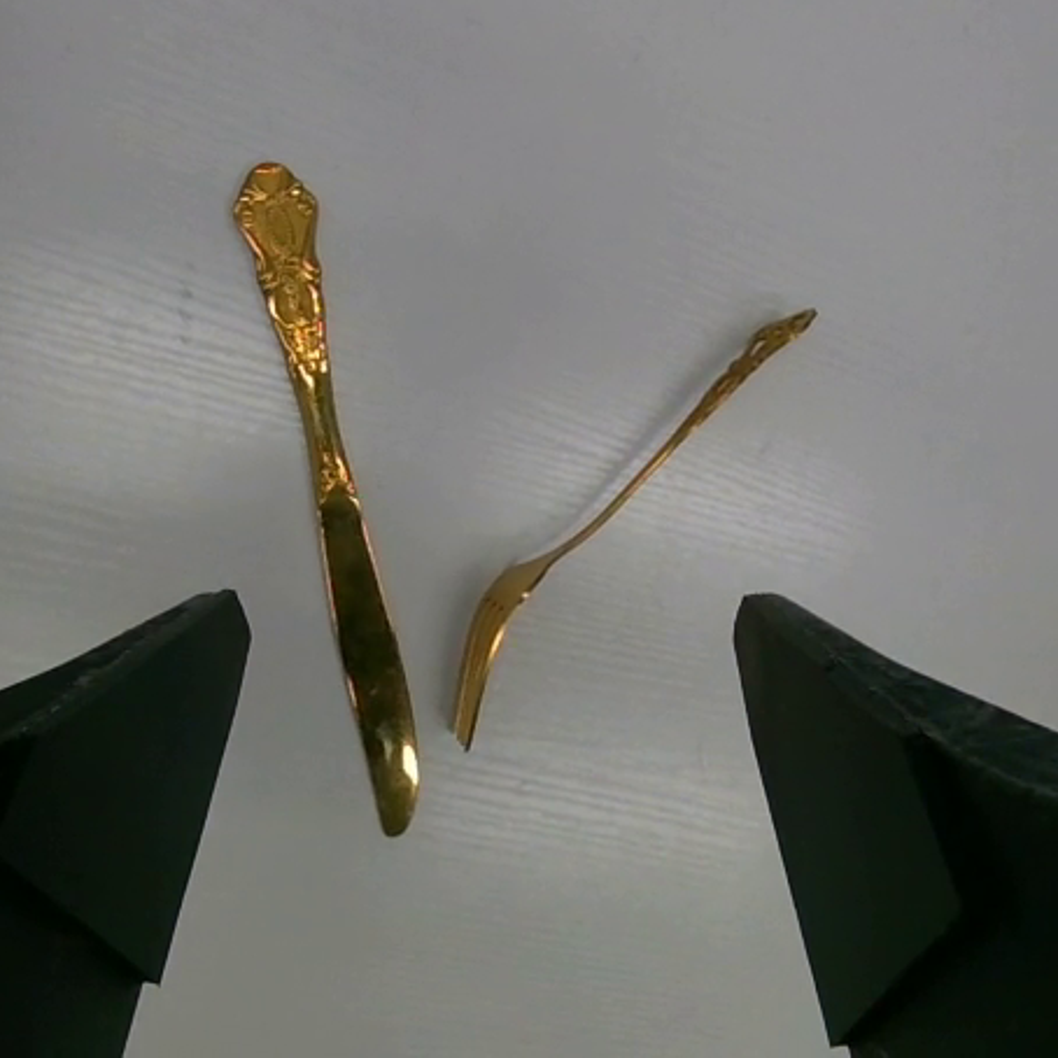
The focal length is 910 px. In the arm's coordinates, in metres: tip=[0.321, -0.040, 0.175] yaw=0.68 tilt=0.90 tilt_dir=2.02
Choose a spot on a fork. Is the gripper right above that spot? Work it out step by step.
Fork: at (513, 586)
Spot straight below the gripper: (369, 551)
Error right in the image ≈ 0.049 m
Error up in the image ≈ -0.013 m
Image right, in the arm's axes = (cos(yaw), sin(yaw)) = (cos(0.68), sin(0.68)) = (0.778, 0.629)
Image up, in the arm's axes = (-sin(yaw), cos(yaw)) = (-0.629, 0.778)
Move = error right · image right + error up · image up = 0.049 · (0.778, 0.629) + (-0.013) · (-0.629, 0.778) = (0.046, 0.021) m
Target = tip + move = (0.321, -0.040) + (0.046, 0.021) = (0.367, -0.019) m
Length of the move = √(0.046² + 0.021²) = 0.051 m
Lined up (within 0.02 m)? 0.051 ≥ 0.02, so no
